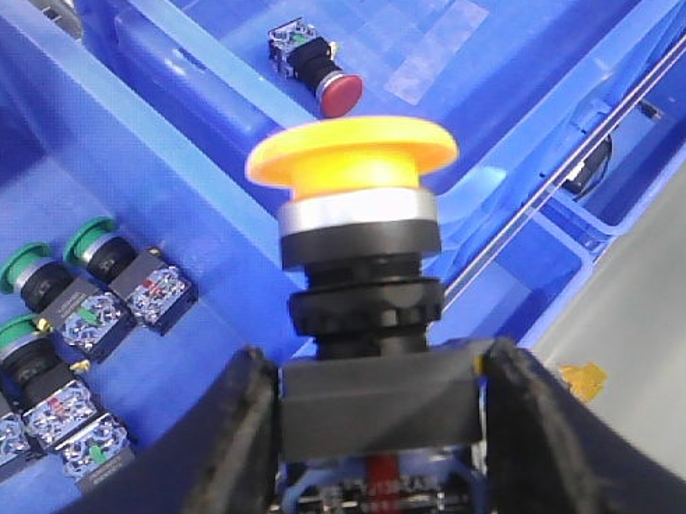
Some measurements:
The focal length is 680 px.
Query: the depth at pixel 270,173?
Result: approx. 11.5 centimetres
Query: Can you tell me which is farther away, pixel 151,471 or pixel 97,145?
Result: pixel 97,145
Query: Estimate how far from the lens pixel 548,138 is.
Result: approx. 35.2 centimetres
Query: Tell me how far into the scene pixel 146,261 sits, measured from the camera.
Result: approx. 43.1 centimetres
Query: If I'm looking through this camera, how far away is pixel 66,460?
Result: approx. 38.3 centimetres
Query: How far is pixel 111,235 from where the picture was taken?
Result: approx. 43.7 centimetres
